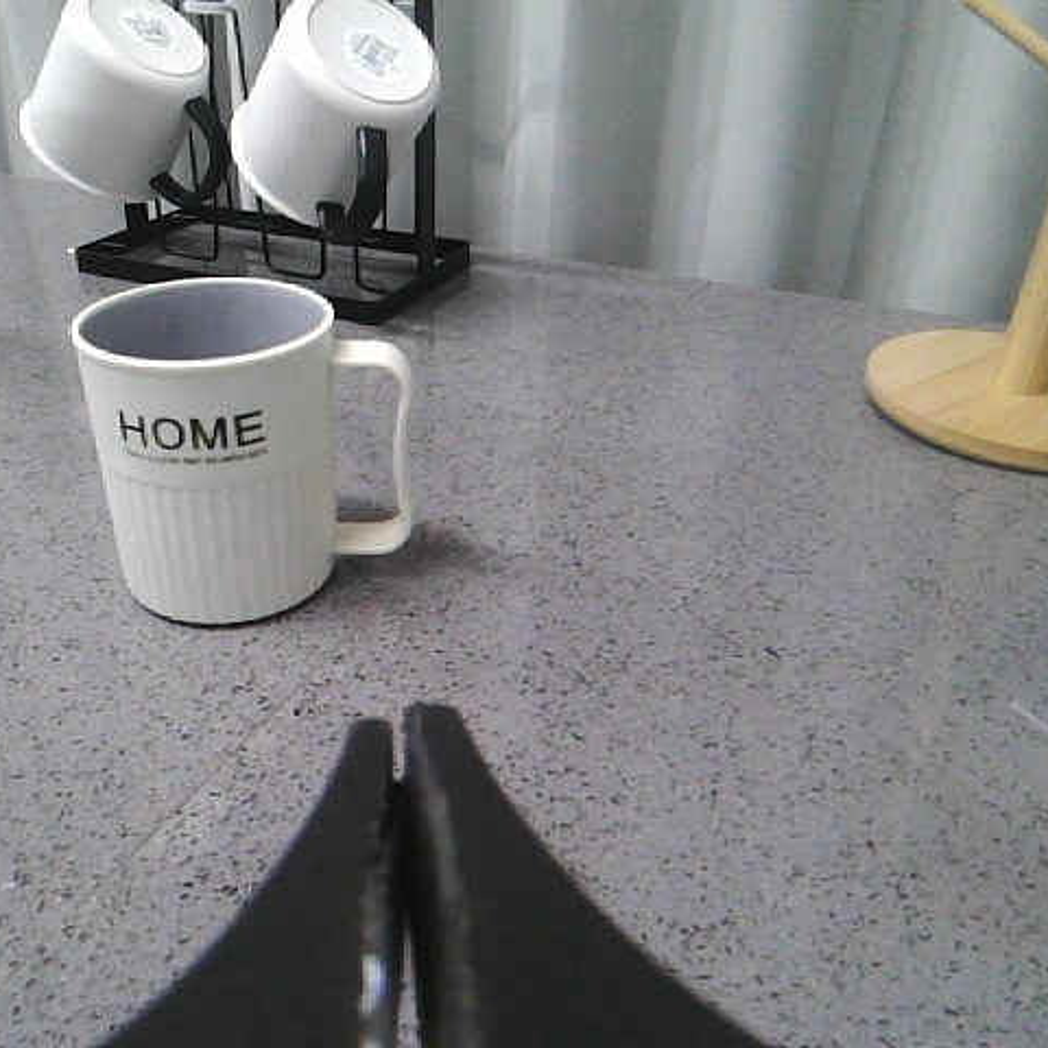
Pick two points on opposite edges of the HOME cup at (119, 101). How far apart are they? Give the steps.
Physical span: about 10.3 cm
Endpoints: (27, 101), (206, 101)
Apparent span = 206 - 27 = 179 px
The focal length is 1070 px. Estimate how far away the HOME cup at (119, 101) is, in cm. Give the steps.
Depth = focal length * physical span / apparent span = 1070 * 10.3 / 179 = 61.6 cm
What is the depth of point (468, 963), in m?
0.070
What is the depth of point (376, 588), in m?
0.381
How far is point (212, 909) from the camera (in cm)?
26.2
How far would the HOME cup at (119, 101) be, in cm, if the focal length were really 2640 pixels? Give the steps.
Depth = focal length * physical span / apparent span = 2640 * 10.3 / 179 = 151.9 cm
